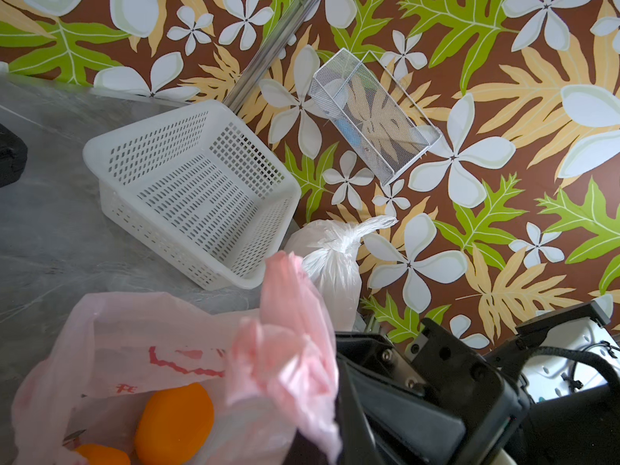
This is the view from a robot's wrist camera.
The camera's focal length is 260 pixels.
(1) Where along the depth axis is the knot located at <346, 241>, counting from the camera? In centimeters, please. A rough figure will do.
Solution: 55 cm.
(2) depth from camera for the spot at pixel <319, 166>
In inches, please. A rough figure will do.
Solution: 29 in.
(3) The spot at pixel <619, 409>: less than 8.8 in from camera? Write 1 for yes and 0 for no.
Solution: 1
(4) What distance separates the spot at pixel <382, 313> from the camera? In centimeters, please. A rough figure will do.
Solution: 77 cm.
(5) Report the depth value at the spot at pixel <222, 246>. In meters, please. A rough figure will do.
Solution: 0.51 m.
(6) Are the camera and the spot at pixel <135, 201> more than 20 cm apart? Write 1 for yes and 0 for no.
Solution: 1
